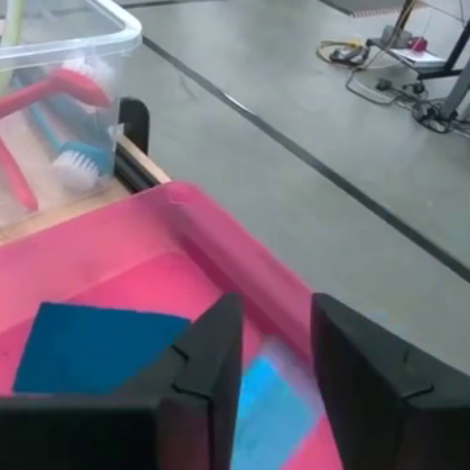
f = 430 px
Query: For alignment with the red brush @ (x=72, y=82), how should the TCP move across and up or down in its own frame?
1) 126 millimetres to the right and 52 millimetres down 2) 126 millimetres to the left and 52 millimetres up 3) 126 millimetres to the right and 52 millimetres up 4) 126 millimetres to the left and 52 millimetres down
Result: 2)
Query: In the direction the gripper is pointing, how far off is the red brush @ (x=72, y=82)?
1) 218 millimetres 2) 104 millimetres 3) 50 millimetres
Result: 1)
